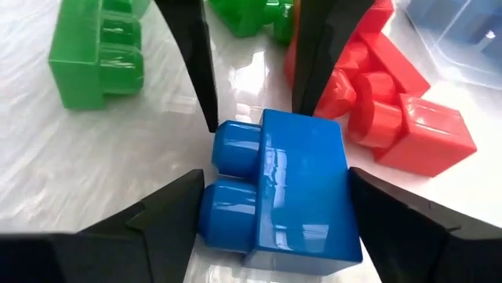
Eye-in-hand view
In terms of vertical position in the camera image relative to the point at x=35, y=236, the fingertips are further up.
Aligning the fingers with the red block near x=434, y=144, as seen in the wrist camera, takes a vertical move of 7mm up.
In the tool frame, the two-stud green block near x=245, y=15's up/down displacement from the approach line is 78mm up.
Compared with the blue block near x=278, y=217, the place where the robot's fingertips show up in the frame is higher.
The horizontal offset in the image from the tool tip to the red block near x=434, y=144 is 89mm to the right.
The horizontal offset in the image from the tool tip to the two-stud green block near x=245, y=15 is 14mm to the left.
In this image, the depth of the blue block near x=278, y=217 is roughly 89mm.
